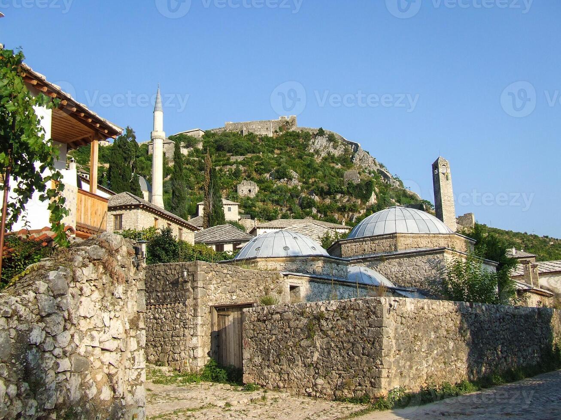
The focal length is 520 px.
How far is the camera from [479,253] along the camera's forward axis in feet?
71.9

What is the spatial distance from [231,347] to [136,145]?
193ft

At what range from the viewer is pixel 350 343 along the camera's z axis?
1030 centimetres

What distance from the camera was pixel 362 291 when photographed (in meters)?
18.5

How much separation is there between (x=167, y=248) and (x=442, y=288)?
12159mm

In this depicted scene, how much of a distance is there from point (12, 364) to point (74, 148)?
31.5 feet

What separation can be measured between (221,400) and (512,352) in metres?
8.74

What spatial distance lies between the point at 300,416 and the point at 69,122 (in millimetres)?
8010

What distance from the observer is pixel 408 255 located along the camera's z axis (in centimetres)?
2242

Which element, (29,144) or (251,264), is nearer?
(29,144)

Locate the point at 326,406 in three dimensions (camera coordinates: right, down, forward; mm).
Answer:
(855, 3664, 9750)

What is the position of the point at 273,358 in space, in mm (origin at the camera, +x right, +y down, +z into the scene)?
(-149, 3210, 11336)

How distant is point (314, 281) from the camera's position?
57.1ft

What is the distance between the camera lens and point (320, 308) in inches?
428

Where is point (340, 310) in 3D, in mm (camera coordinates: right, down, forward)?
(1216, 2027, 10594)

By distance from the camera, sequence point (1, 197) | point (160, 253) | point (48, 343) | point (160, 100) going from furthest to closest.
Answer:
point (160, 100) > point (160, 253) > point (1, 197) > point (48, 343)

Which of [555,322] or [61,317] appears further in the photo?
[555,322]

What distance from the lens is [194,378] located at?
1234 cm

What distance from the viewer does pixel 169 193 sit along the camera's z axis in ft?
222

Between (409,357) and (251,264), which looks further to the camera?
(251,264)

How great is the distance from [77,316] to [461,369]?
9.45 metres

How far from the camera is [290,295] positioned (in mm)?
16656

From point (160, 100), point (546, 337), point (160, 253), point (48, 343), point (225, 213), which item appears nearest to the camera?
point (48, 343)
